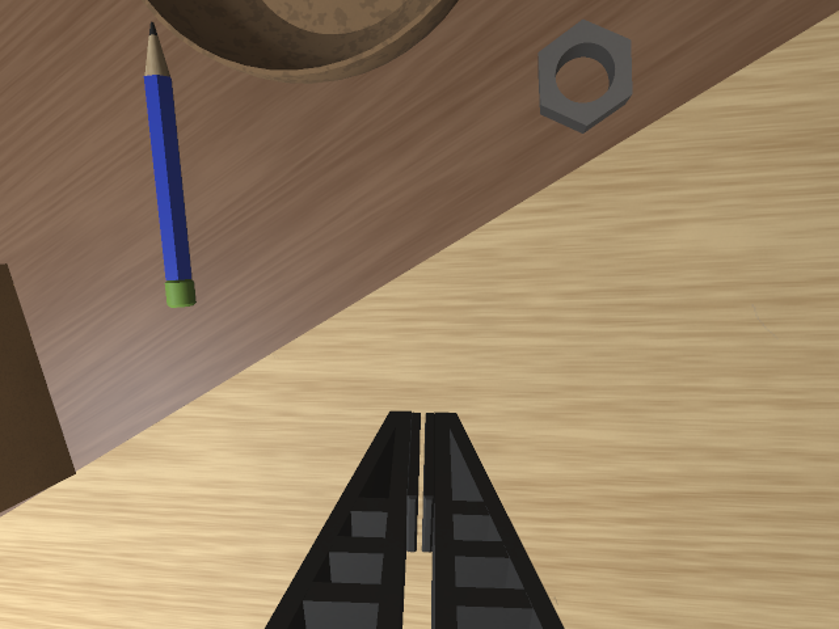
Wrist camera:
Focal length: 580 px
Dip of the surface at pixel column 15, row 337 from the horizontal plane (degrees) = 90
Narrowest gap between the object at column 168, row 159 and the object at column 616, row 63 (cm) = 12
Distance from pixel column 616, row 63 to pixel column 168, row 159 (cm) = 15
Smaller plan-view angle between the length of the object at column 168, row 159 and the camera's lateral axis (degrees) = 87
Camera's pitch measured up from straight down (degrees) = 13
